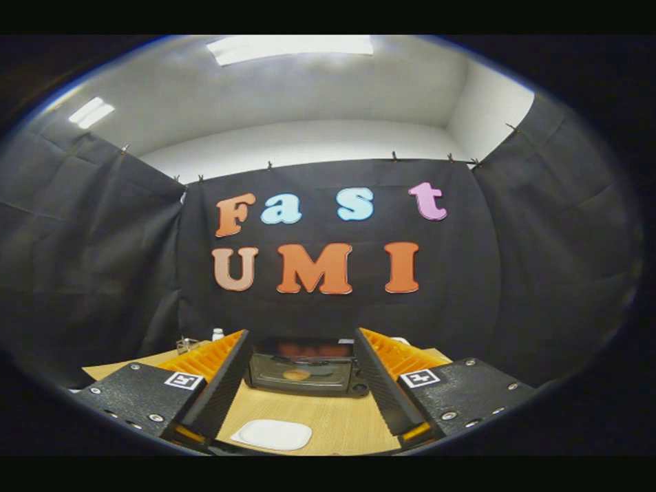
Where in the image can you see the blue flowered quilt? Can't see any blue flowered quilt
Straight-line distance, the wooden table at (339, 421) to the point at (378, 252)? Around 3 ft
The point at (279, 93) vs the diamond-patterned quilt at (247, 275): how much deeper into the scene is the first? No diamond-patterned quilt visible
